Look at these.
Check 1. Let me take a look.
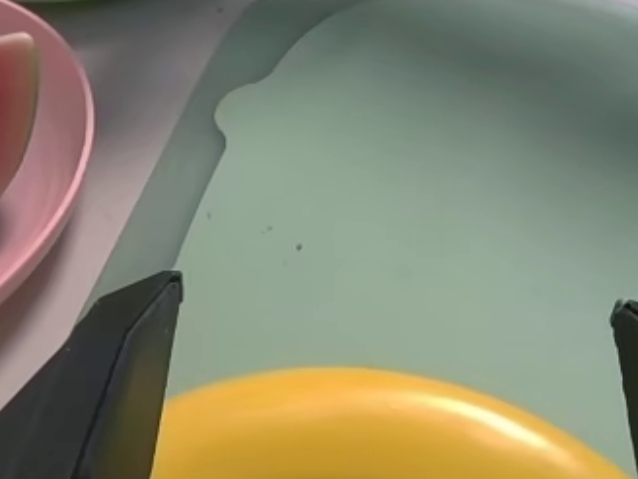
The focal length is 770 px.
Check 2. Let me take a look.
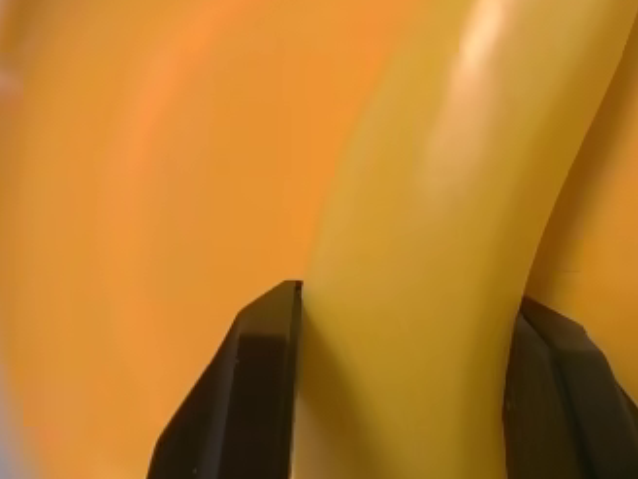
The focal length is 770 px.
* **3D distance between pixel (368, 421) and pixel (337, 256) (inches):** 1
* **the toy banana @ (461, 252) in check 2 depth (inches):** 4
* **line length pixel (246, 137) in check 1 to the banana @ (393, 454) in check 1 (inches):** 6
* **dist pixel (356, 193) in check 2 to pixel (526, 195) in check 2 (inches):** 1
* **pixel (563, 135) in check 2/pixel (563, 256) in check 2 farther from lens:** pixel (563, 256) in check 2
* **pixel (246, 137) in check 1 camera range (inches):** 11
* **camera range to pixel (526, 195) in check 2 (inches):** 4
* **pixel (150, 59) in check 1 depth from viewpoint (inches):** 13
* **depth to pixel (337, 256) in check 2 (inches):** 5
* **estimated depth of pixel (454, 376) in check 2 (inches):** 4
